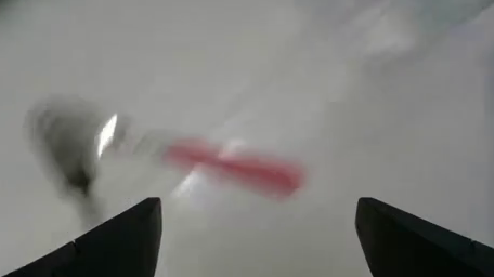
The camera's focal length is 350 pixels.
What is the current distance between the fingertips and the red-handled fork near [191, 160] (inches)? Just the number.
6.7
